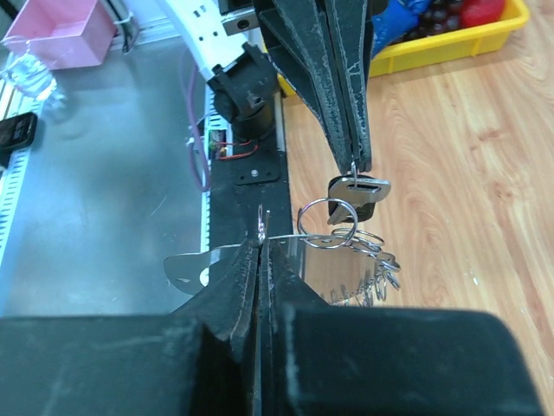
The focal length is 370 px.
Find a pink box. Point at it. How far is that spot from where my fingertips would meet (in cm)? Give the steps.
Where the fingertips would meet: at (244, 251), depth ≈ 14.9 cm
Pink box: at (67, 45), depth ≈ 69.0 cm
Forward = object depth - fingertip depth = 69.0 - 14.9 = 54.1 cm
Right of the fingertips ≈ -35.3 cm
Down from the fingertips ≈ -31.8 cm
Distance = √(forward² + right² + down²) = √(54.1² + (-35.3)² + (-31.8)²) = 72.0 cm
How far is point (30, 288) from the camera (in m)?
0.56
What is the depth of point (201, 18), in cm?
43.1
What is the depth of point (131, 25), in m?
0.74
